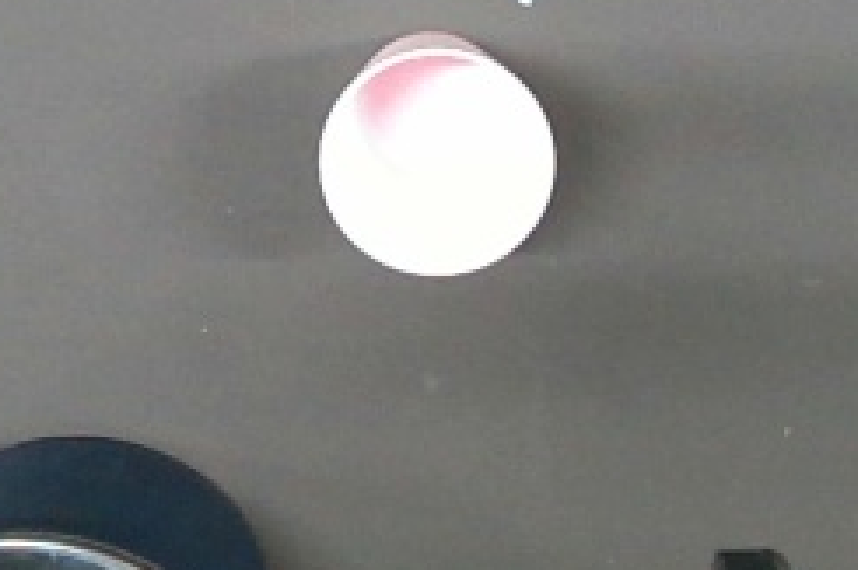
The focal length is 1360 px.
Q: Need depth of the pink cup from the camera. Use a full sentence.
A: Along the camera's viewing axis, the pink cup is 48 centimetres out.
Q: For a two-finger grasp, how wide is the pink cup? Use a full sentence.
A: The estimated width of the pink cup is 8 centimetres.
